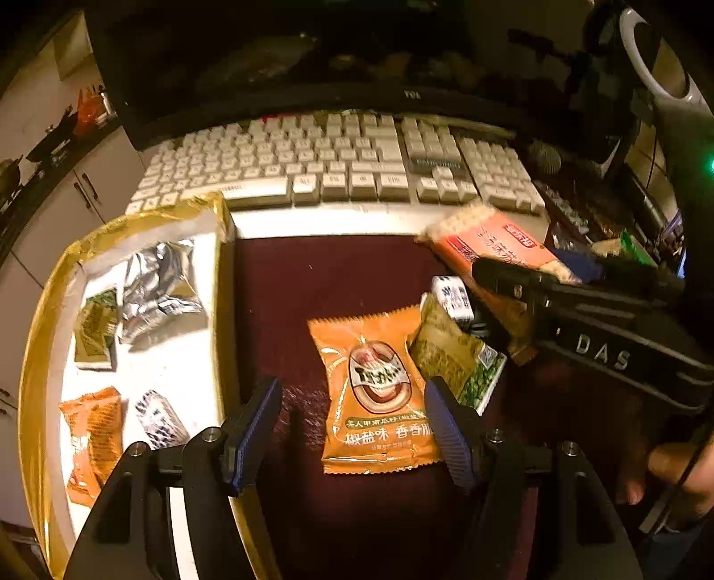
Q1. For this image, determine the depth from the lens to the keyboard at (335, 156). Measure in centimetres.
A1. 22.0 centimetres from the camera.

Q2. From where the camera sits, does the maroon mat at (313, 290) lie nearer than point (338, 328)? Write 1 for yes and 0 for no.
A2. 0

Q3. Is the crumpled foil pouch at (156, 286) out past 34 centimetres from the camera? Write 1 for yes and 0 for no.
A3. 0

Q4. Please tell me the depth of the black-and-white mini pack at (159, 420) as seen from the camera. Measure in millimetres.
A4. 112 millimetres from the camera.

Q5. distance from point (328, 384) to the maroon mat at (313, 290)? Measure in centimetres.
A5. roughly 6.5 centimetres

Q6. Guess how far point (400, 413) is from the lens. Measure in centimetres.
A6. 12.2 centimetres or so.

